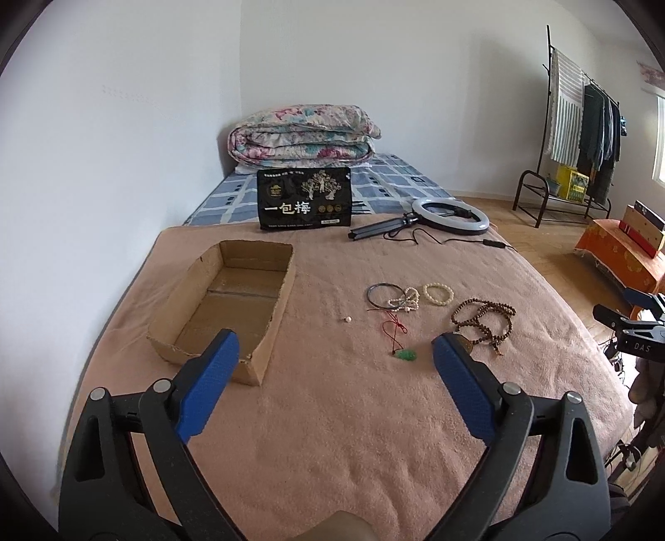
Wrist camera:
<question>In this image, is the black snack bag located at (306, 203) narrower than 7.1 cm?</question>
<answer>No</answer>
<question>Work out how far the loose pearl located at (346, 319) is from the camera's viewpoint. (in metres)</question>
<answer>About 0.393 m from the camera.</answer>
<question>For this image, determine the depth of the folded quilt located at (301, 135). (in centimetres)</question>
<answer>It's 111.6 cm away.</answer>
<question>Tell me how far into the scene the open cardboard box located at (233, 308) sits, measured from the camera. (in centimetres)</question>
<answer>40.3 cm.</answer>
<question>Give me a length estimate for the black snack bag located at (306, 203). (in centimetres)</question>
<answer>23.6 cm, roughly.</answer>
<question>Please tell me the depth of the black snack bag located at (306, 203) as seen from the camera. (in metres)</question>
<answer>Depth: 0.620 m.</answer>
